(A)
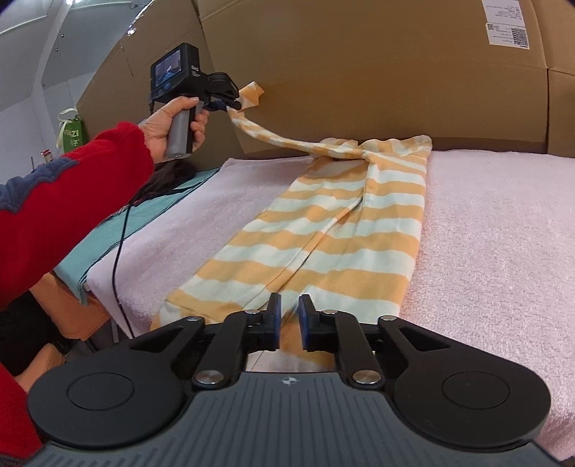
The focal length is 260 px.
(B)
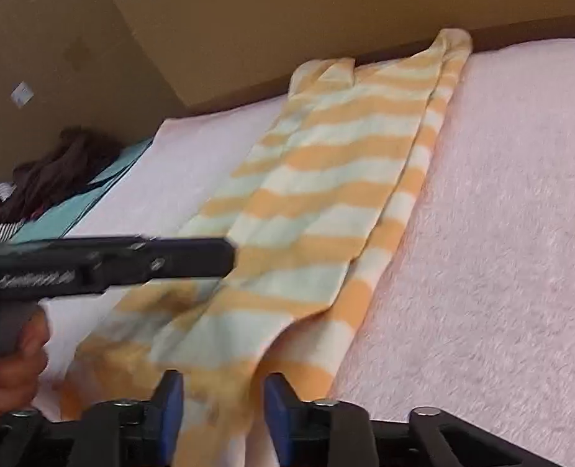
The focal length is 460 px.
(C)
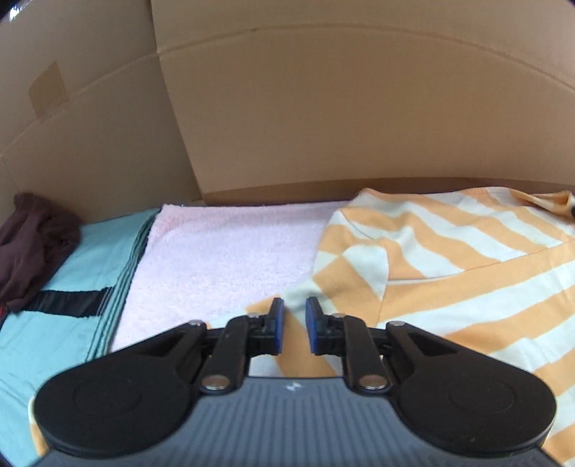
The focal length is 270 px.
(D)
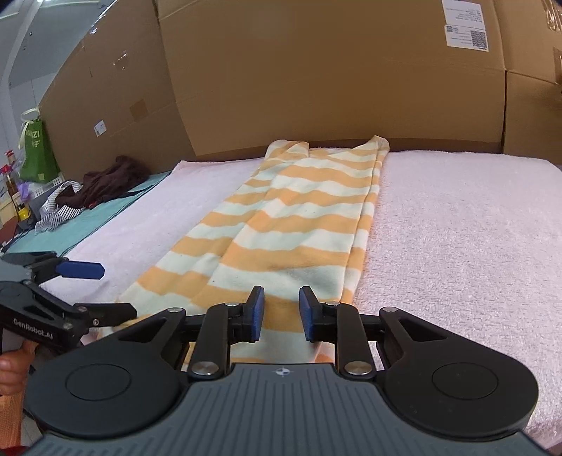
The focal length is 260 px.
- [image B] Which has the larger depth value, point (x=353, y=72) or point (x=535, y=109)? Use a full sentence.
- Between point (x=535, y=109) and point (x=353, y=72), the one that lies farther from the camera is point (x=353, y=72).
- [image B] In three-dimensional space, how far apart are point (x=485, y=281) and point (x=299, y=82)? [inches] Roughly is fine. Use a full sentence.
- The real-world distance between point (x=485, y=281) and point (x=299, y=82) is approximately 15 inches.
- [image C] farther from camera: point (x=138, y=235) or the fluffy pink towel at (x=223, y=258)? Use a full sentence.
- Seen from the camera, of point (x=138, y=235) and the fluffy pink towel at (x=223, y=258) the further one is point (x=138, y=235).
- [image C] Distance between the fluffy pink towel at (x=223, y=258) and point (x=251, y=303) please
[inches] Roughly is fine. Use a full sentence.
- The segment joining the fluffy pink towel at (x=223, y=258) and point (x=251, y=303) has a length of 2 inches.
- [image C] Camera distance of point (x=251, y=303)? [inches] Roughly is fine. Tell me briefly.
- Point (x=251, y=303) lies at roughly 7 inches from the camera.
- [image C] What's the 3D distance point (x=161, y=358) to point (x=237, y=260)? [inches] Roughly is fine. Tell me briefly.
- The Euclidean distance from point (x=161, y=358) to point (x=237, y=260) measures 5 inches.
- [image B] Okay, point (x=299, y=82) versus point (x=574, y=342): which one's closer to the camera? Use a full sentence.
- For point (x=299, y=82) versus point (x=574, y=342), closer to the camera is point (x=574, y=342).
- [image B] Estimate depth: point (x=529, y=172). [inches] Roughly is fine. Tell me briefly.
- From the lens, point (x=529, y=172) is about 9 inches away.
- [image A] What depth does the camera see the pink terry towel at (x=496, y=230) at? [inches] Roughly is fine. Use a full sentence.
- The distance between the camera and the pink terry towel at (x=496, y=230) comes out to 7 inches.
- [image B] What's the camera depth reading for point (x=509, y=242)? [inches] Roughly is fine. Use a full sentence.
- Relative to the camera, point (x=509, y=242) sits at a depth of 8 inches.
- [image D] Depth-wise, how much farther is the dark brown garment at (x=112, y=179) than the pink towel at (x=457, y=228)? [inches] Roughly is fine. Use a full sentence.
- The distance from the camera to the dark brown garment at (x=112, y=179) exceeds that to the pink towel at (x=457, y=228) by 16 inches.
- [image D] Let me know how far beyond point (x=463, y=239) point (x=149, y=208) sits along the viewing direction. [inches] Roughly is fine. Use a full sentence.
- Point (x=149, y=208) is more remote from the camera than point (x=463, y=239) by 9 inches.
